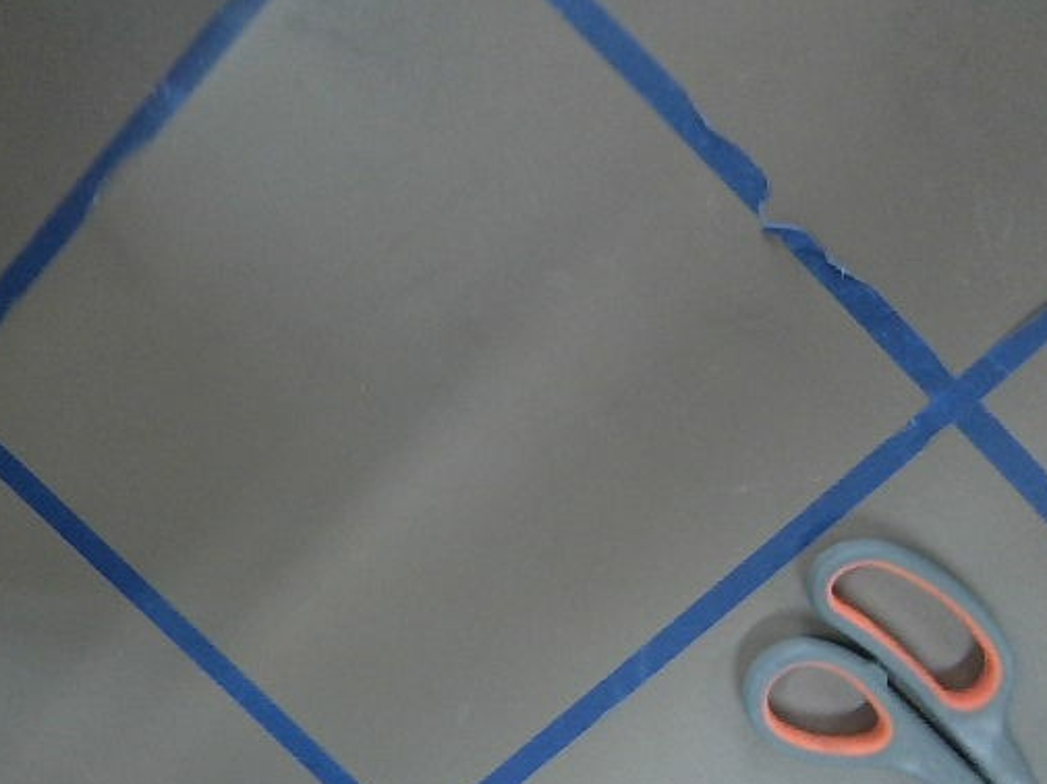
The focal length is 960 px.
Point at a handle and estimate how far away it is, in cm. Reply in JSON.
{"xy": [969, 712], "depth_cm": 30.2}
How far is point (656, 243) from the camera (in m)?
0.29
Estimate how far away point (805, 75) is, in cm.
27.7
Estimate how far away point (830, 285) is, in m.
0.29
